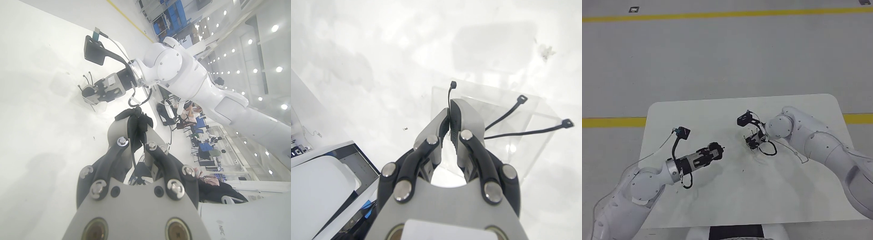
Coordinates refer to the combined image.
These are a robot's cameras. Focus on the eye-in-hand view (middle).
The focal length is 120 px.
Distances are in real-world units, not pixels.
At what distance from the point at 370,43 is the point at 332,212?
1.381 feet

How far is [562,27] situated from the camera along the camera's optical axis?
70mm

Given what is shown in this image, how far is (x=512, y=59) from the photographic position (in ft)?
0.31

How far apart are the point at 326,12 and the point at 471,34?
24.2 centimetres

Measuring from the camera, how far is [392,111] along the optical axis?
218 mm

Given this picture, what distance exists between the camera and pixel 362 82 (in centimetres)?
22.4

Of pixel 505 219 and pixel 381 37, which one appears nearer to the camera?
pixel 505 219

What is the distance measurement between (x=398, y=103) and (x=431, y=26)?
0.402 feet

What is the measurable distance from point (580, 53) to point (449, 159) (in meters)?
0.18

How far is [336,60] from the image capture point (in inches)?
9.19

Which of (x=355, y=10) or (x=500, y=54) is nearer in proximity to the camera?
(x=500, y=54)

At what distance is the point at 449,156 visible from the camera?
19.3 cm

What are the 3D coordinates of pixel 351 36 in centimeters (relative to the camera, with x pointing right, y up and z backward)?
(-13.0, 13.0, -18.5)

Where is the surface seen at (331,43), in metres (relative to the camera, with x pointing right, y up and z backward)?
(-0.184, 0.138, -0.217)

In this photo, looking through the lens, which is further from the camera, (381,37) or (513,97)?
(381,37)

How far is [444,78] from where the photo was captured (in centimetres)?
13.7

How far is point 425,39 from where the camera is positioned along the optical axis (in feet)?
0.42
